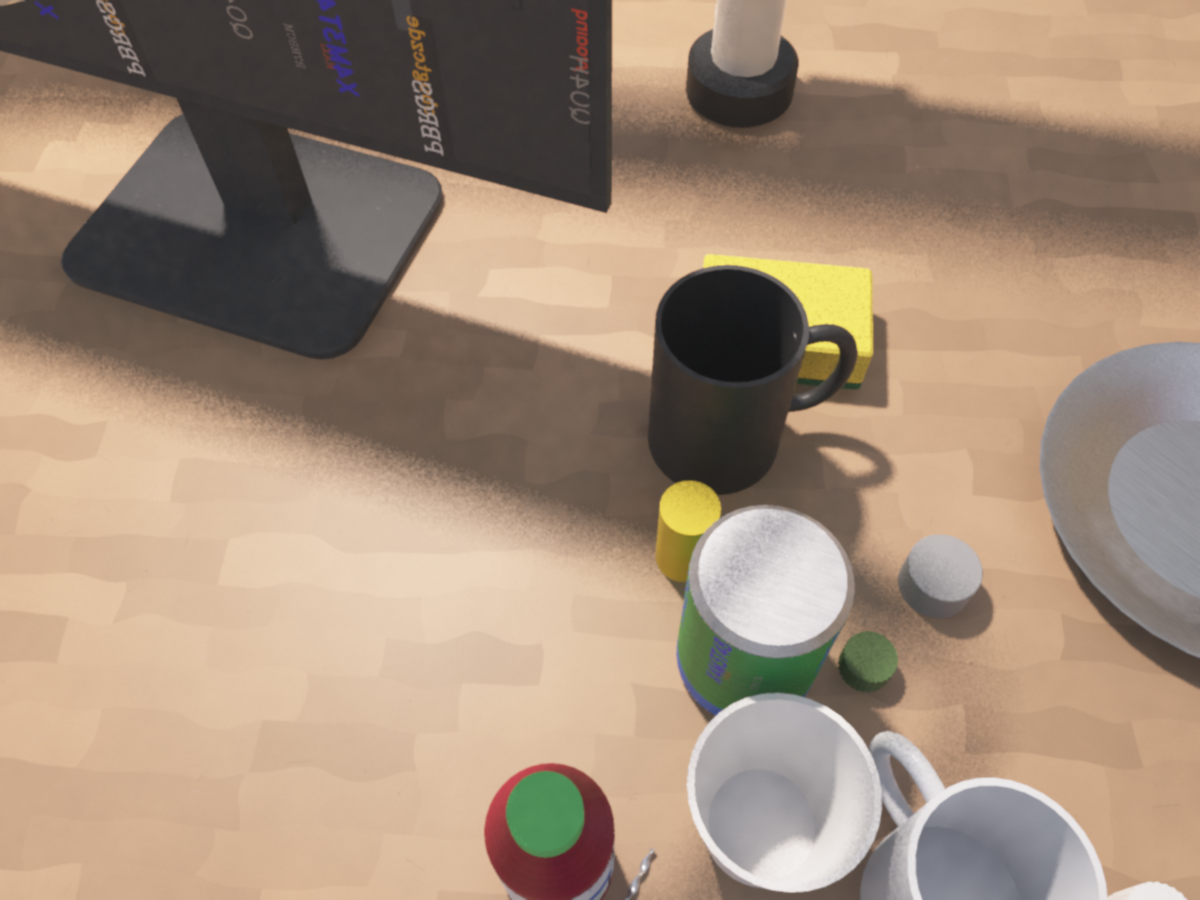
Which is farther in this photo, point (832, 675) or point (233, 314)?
point (233, 314)

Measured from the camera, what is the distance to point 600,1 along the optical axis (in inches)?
18.05

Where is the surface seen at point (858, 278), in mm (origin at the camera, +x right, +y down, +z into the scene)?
(160, -106, 642)

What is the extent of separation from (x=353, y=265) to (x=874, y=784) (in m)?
0.455

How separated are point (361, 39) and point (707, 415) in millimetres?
260

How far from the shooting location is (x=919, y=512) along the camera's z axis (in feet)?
1.975

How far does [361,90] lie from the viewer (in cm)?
55.8

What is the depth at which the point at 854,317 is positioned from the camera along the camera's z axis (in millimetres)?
627

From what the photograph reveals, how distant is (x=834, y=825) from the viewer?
0.484 metres

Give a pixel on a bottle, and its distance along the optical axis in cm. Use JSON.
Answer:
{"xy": [551, 835], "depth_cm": 39.7}

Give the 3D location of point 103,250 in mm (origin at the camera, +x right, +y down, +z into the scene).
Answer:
(-332, -133, 695)

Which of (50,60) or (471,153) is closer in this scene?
(471,153)

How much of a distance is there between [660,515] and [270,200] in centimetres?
35.5

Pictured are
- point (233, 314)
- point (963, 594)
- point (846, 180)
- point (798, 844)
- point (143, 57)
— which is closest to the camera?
point (798, 844)

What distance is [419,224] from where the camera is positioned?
0.705 m

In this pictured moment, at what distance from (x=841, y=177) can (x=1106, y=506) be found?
0.958ft

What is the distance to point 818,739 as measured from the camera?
479 mm

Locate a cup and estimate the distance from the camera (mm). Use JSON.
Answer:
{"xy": [784, 793], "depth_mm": 518}

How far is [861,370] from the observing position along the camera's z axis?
2.057ft
